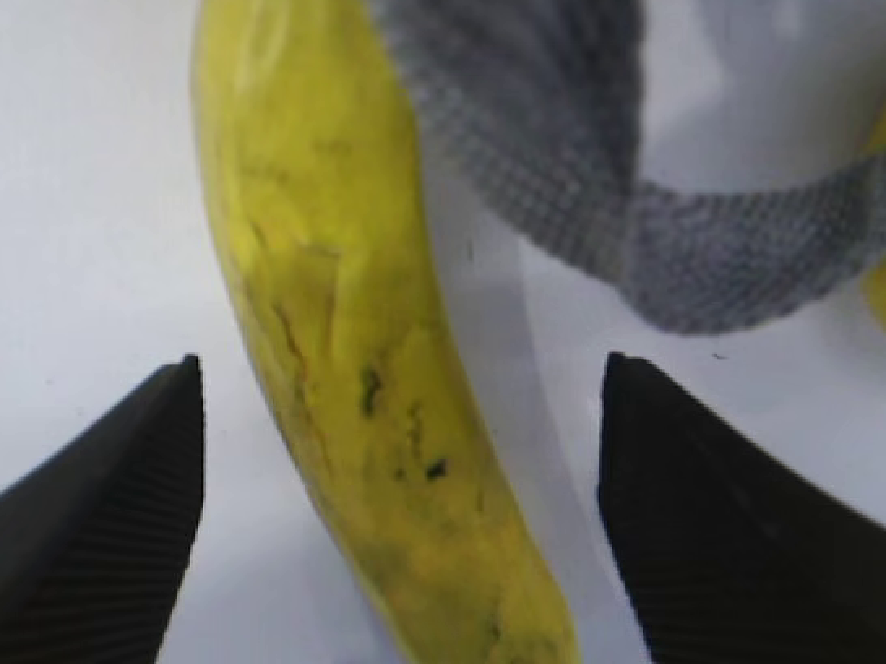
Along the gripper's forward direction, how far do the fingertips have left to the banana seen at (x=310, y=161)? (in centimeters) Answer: 1.0
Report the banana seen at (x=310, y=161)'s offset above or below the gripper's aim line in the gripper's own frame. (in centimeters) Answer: 3.7 up
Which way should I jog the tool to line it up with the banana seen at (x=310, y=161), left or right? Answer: left
